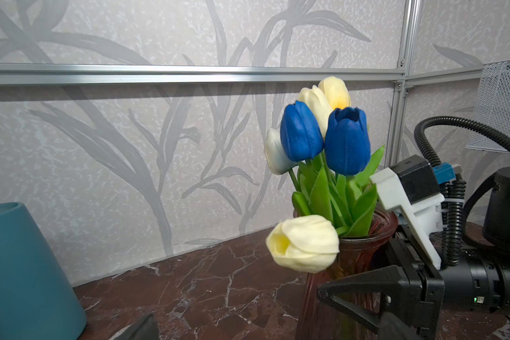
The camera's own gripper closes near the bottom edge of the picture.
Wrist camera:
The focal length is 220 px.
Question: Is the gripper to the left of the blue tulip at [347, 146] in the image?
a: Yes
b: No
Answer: a

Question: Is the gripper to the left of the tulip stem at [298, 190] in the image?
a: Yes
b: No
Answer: a

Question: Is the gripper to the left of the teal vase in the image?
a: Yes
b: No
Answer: b

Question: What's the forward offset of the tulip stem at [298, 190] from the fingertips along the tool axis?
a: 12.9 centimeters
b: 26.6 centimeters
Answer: a

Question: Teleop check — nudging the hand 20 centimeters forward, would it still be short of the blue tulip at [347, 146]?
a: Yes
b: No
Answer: b

